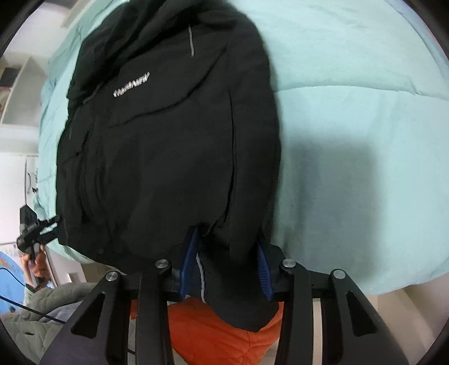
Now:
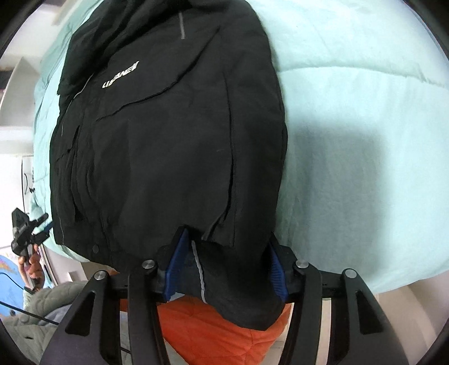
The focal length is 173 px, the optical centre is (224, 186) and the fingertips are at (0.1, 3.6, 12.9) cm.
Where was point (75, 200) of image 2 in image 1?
[83, 202]
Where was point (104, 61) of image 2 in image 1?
[115, 69]
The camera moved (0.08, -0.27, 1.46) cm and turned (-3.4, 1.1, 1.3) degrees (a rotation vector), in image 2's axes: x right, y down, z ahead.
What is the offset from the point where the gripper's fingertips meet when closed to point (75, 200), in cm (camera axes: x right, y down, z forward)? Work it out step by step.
Same point in image 1: (83, 202)
Lens distortion: too large to triangulate
Depth ≈ 17.2 cm
Right of the camera ≈ -20.4 cm
Down from the camera ≈ 1.9 cm
From the fingertips = (right, down, depth) - fingertips = (-20.4, 1.9, 17.2) - (0.1, 3.6, 12.9) = (-20.5, -1.7, 4.3) cm
Between the fingers? no
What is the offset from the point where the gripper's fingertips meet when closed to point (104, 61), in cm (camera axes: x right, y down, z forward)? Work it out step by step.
Same point in image 1: (115, 69)
Lens distortion: too large to triangulate
Depth ≈ 14.7 cm
Right of the camera ≈ -16.7 cm
Down from the camera ≈ -17.4 cm
From the fingertips = (right, down, depth) - fingertips = (-16.7, -17.4, 14.7) - (0.1, 3.6, 12.9) = (-16.8, -21.0, 1.8) cm
Between the fingers? no
